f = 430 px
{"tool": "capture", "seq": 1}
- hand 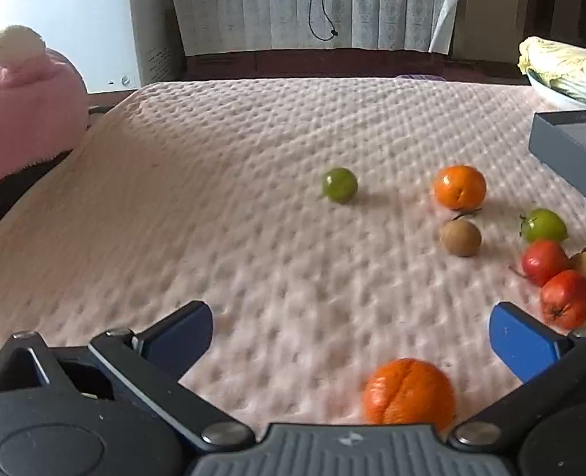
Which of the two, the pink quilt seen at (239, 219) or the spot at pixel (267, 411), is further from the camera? The more distant is the pink quilt seen at (239, 219).
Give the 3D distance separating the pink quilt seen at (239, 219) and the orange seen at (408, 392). About 0.194 metres.
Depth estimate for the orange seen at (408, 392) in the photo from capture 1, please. That's 0.168 metres.
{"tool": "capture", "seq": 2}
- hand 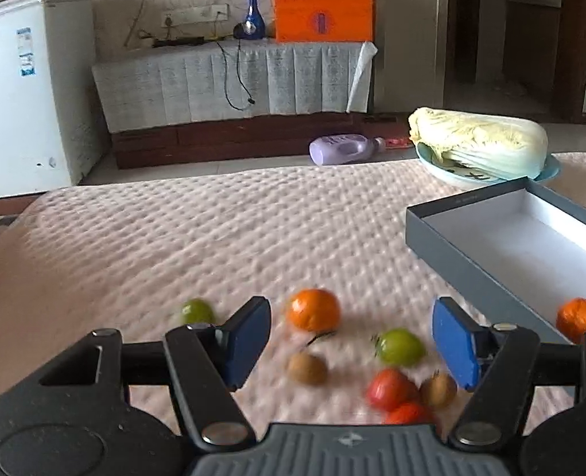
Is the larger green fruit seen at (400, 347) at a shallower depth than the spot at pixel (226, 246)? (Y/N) Y
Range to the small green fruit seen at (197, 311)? Maybe 0.329 metres.
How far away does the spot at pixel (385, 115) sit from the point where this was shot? It's roughly 2.169 metres from the lens.
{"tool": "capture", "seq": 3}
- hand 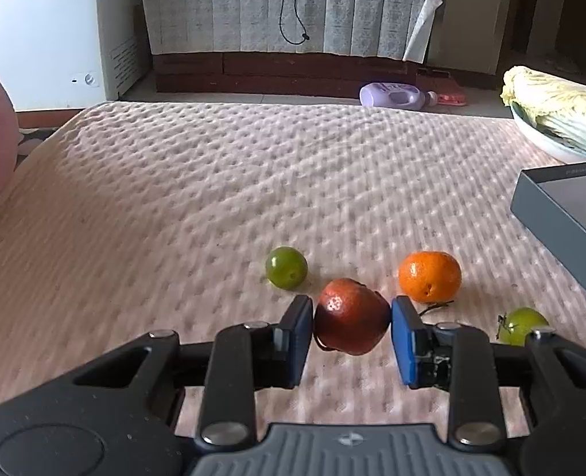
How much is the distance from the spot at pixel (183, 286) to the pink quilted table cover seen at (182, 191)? Straight line: 0.115 metres.
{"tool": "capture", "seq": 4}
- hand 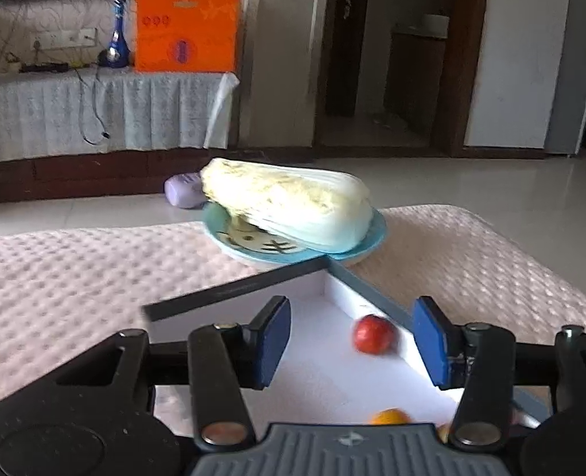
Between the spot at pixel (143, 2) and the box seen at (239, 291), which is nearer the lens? The box seen at (239, 291) is in front.
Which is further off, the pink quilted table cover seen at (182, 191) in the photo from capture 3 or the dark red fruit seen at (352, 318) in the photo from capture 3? The pink quilted table cover, I'd say.
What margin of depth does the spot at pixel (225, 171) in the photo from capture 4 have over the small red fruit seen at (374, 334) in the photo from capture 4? Around 0.170 metres, I think.
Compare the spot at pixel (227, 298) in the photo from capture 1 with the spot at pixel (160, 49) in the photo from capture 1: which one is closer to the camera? The spot at pixel (227, 298) in the photo from capture 1, by the look of it.
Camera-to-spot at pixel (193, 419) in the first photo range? Close to 0.069 metres.
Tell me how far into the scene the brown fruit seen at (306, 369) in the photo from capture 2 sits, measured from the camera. Somewhere near 0.277 metres.
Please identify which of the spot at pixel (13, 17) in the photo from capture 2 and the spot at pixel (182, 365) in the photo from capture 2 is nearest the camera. The spot at pixel (182, 365) in the photo from capture 2 is nearer.
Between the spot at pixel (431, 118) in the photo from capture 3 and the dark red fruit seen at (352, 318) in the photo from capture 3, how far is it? Around 0.422 metres.
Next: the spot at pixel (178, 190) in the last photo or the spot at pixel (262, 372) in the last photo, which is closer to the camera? Should be the spot at pixel (262, 372) in the last photo.
